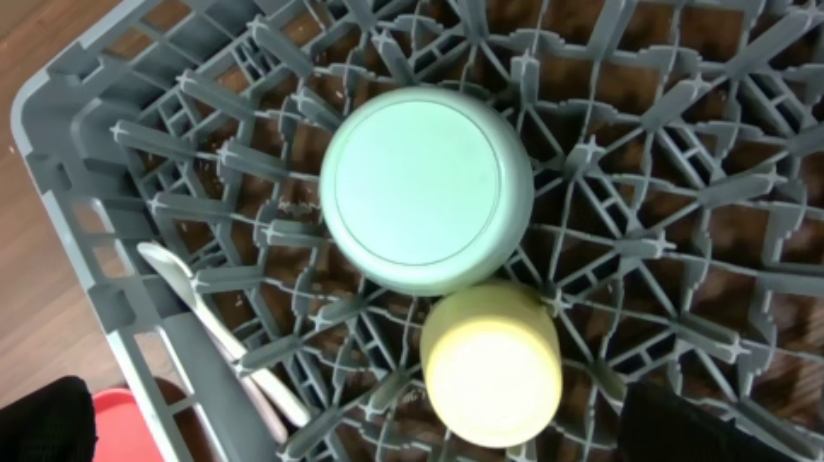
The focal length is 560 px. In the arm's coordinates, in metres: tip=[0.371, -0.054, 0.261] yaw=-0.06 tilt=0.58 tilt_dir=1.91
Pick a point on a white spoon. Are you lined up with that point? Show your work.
White spoon: pixel (166, 263)
Where the gripper would land: (447, 316)
Error right in the picture ≈ -0.185 m
Error up in the picture ≈ 0.024 m
Picture right, in the arm's axes = (cos(yaw), sin(yaw)) = (cos(-0.06), sin(-0.06)) = (0.998, -0.060)
Picture up, in the arm's axes = (-sin(yaw), cos(yaw)) = (0.060, 0.998)
Move = error right · picture right + error up · picture up = -0.185 · (0.998, -0.060) + 0.024 · (0.060, 0.998) = (-0.183, 0.035) m
Goal = tip + move = (0.371, -0.054) + (-0.183, 0.035) = (0.188, -0.019) m
Length of the move = √((-0.183)² + 0.035²) = 0.186 m
Lined up (within 0.02 m)? 0.186 ≥ 0.02, so no
